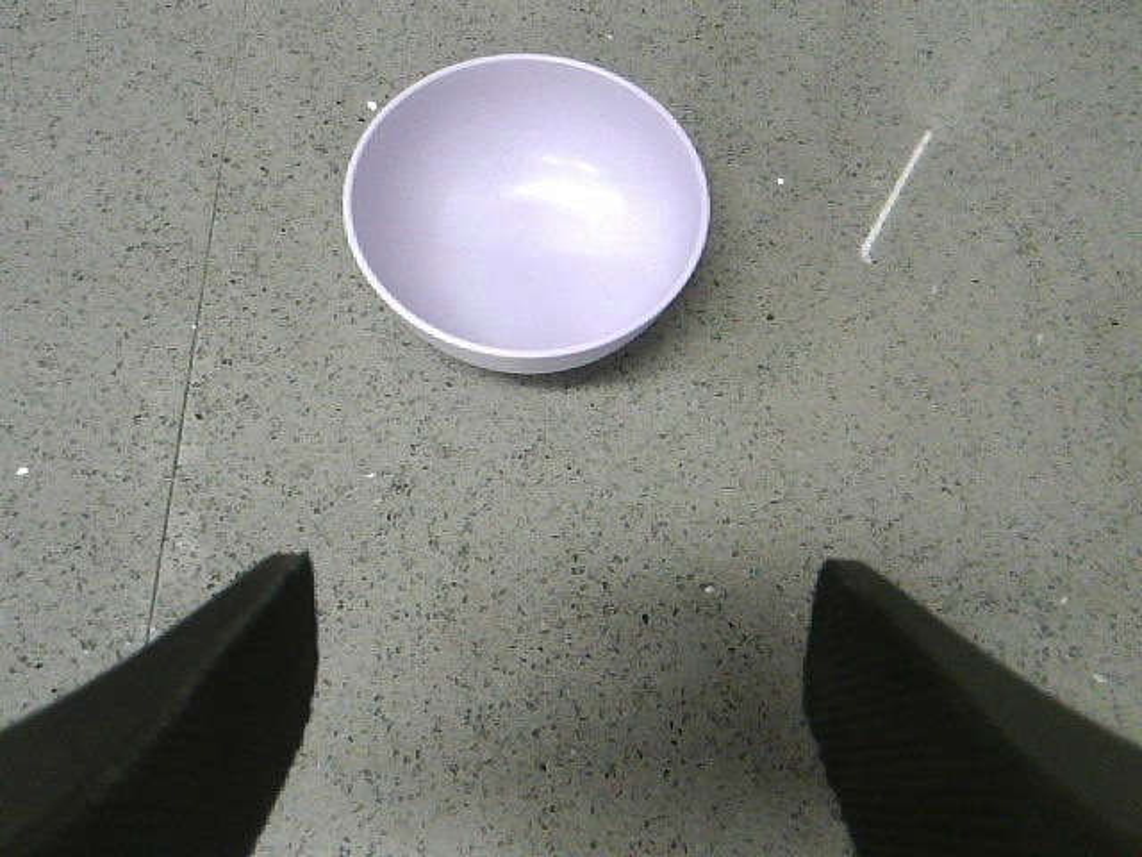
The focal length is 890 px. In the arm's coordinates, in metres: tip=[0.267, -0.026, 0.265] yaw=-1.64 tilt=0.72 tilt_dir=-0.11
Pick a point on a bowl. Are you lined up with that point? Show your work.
Bowl: at (529, 197)
Where the gripper would land, going straight down: (538, 685)
Error right in the picture ≈ -0.008 m
Error up in the picture ≈ 0.197 m
Picture right, in the arm's axes = (cos(yaw), sin(yaw)) = (cos(-1.64), sin(-1.64)) = (-0.069, -0.998)
Picture up, in the arm's axes = (-sin(yaw), cos(yaw)) = (0.998, -0.069)
Move = error right × picture right + error up × picture up = -0.008 × (-0.069, -0.998) + 0.197 × (0.998, -0.069) = (0.197, -0.006) m
Goal = tip + move = (0.267, -0.026) + (0.197, -0.006) = (0.464, -0.032) m
Distance to move = √(0.197² + (-0.006)²) = 0.197 m
Lined up (within 0.02 m)? 0.197 ≥ 0.02, so no
